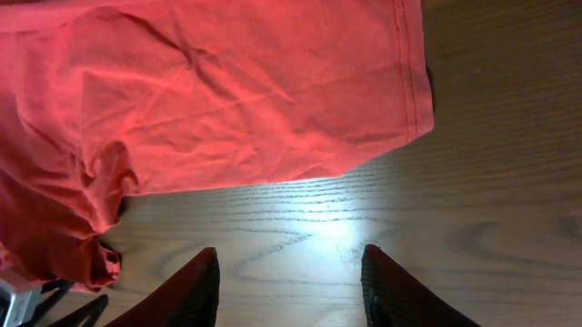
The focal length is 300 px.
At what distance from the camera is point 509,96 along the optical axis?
8.47 inches

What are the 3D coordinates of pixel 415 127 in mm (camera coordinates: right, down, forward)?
(101, -27, 234)

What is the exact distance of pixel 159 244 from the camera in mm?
330

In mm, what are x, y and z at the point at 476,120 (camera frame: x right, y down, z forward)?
(145, -32, 225)

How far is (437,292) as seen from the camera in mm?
291

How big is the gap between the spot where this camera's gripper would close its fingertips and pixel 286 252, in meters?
0.218

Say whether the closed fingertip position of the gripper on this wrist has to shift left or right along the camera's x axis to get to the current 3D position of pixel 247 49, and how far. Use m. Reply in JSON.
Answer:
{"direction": "left", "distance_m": 0.032}

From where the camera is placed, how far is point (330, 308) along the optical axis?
32.3 centimetres

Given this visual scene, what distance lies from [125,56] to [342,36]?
0.184 meters

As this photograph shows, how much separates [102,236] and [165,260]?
8.1 centimetres

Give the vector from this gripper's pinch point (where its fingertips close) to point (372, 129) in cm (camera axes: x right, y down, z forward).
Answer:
(6.9, -6.2, 14.6)

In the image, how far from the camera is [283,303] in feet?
1.090

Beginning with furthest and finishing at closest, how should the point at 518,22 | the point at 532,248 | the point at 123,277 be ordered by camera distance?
the point at 123,277 → the point at 532,248 → the point at 518,22

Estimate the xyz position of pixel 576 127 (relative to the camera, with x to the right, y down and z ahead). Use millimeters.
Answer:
(212, -25, 215)

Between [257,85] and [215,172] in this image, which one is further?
[215,172]

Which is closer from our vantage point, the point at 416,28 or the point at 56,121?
the point at 416,28

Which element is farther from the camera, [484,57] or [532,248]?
[532,248]

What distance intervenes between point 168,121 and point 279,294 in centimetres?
21.9

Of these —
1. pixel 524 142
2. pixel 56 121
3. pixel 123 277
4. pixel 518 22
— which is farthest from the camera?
pixel 123 277

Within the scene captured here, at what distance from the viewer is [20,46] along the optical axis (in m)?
0.267

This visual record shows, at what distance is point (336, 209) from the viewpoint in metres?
0.275

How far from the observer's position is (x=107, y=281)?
0.346m

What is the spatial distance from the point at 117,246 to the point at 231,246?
5.61 inches

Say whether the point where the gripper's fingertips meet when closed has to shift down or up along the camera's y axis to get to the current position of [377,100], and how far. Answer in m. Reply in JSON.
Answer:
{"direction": "up", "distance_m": 0.083}

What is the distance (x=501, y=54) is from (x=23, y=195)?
46.2cm

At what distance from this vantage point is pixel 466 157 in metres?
0.237

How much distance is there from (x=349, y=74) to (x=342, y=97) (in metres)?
0.018
